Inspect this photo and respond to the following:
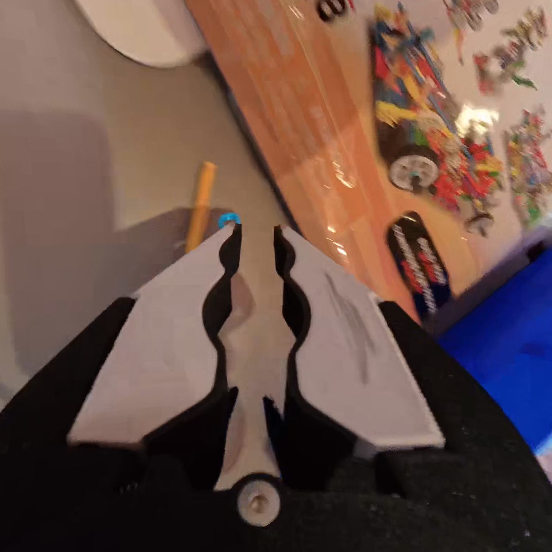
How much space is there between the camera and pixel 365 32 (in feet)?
0.668

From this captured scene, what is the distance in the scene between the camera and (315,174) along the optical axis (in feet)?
0.646

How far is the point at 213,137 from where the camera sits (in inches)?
7.53

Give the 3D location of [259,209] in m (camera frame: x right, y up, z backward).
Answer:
(-0.010, 0.038, -0.206)

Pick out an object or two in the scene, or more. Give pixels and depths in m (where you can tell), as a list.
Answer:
- tan rod [201,205]: 0.188 m
- small blue ring [227,219]
- printed toy bag [440,68]: 0.231 m

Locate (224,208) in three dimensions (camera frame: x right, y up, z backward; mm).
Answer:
(-29, 37, -199)

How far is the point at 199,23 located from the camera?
0.562ft

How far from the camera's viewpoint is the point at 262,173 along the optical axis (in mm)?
204

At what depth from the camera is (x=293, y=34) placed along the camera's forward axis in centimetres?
18.4

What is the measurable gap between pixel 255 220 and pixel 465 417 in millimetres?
155

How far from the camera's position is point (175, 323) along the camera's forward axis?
8.7 centimetres

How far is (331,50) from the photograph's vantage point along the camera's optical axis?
0.636ft
